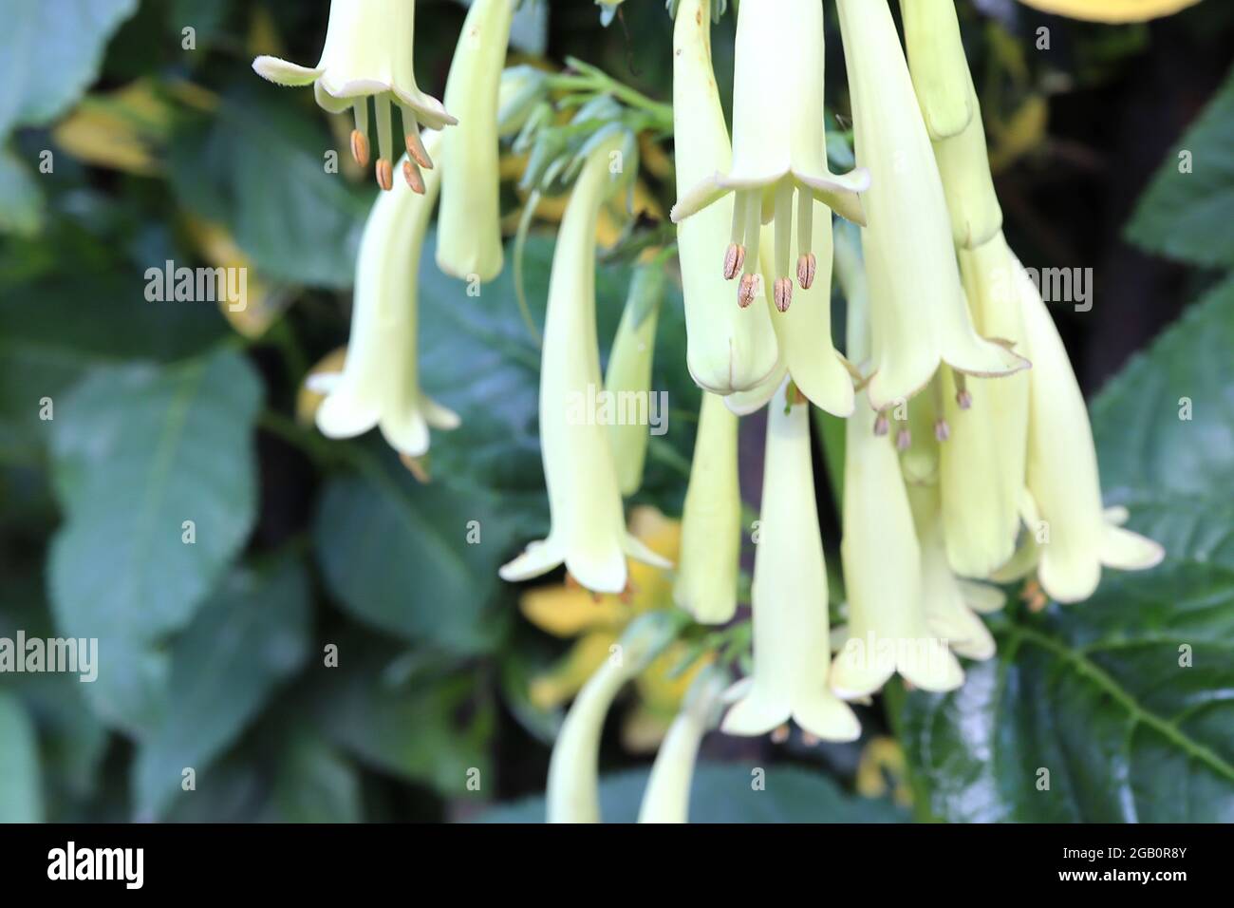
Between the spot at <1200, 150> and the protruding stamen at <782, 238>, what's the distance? around 12.7 centimetres
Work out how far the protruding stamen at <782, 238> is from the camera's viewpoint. around 14.2 centimetres
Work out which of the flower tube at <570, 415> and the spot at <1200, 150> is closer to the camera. the flower tube at <570, 415>
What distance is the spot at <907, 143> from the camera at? around 14.5 centimetres
